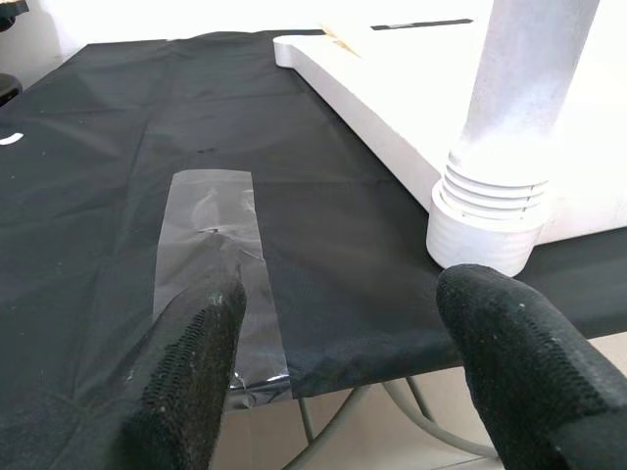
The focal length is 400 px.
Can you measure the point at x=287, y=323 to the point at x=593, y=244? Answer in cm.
19 cm
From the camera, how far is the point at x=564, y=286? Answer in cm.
21 cm
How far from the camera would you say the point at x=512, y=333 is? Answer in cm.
7 cm
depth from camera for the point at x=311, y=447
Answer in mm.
706 mm
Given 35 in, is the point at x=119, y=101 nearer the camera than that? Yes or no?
Yes
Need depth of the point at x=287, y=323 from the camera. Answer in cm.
20 cm
